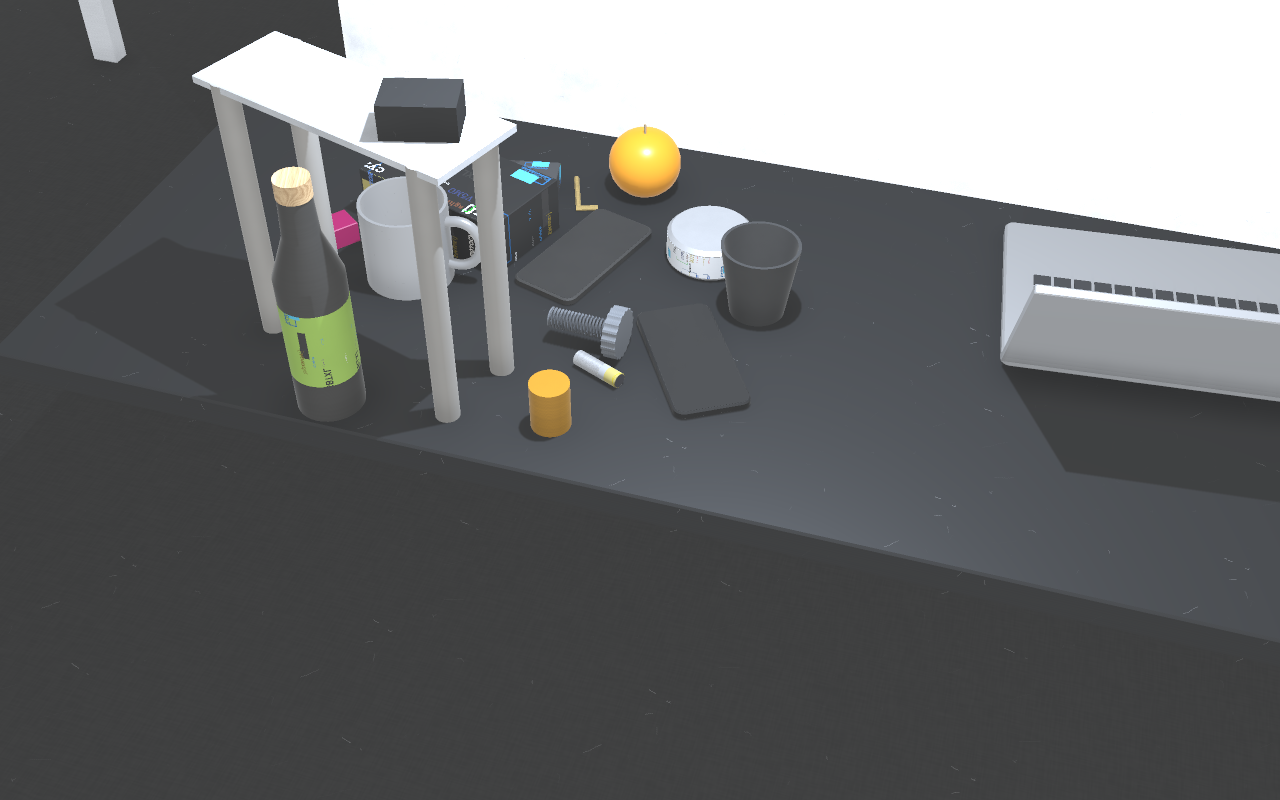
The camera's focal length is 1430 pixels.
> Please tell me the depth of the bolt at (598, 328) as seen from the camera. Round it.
130 centimetres
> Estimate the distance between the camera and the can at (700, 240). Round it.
139 centimetres
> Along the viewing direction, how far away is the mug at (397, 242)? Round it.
133 centimetres
